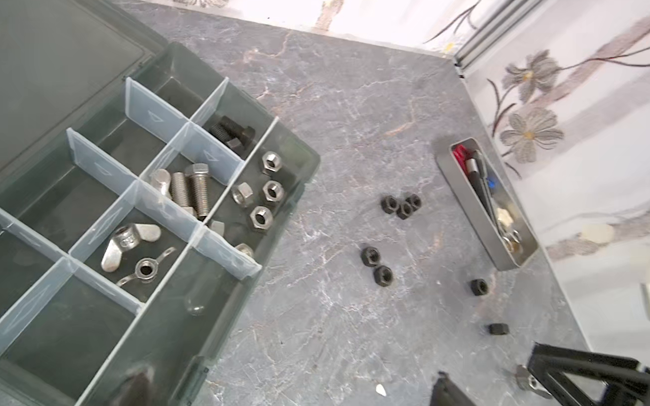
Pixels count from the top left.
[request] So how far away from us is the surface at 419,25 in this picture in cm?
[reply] About 67.4 centimetres
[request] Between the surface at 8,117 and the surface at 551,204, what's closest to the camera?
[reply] The surface at 8,117
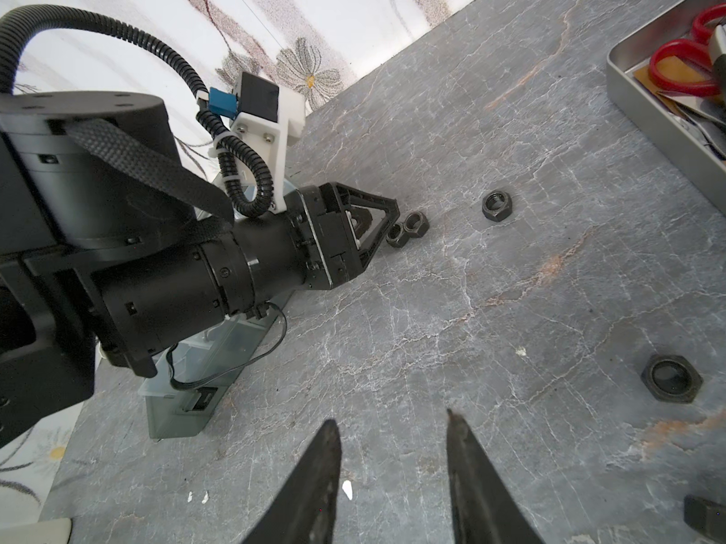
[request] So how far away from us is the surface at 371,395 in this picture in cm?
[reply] About 25.8 centimetres
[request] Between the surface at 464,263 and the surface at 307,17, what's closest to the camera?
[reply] The surface at 464,263
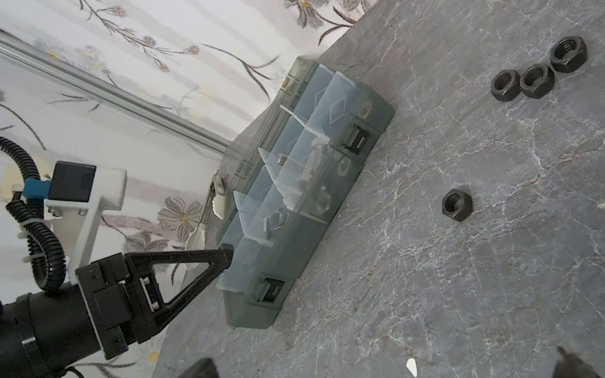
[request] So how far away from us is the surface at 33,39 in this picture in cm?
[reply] About 82.9 centimetres
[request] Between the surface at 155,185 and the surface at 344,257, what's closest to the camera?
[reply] The surface at 344,257
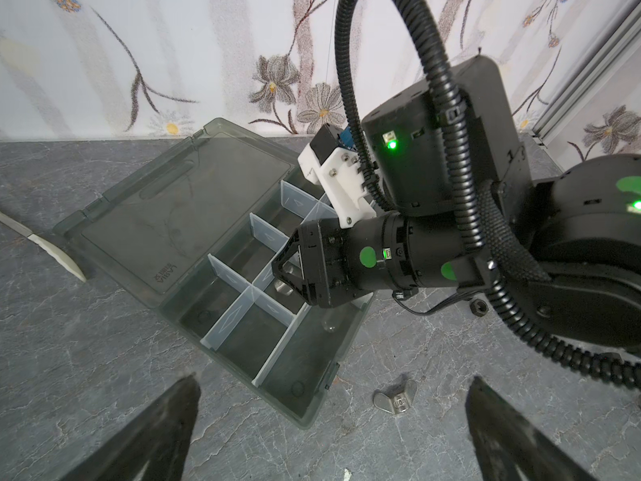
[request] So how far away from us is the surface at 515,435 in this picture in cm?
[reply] About 6.7 centimetres
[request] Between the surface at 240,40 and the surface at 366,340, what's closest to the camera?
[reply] The surface at 366,340
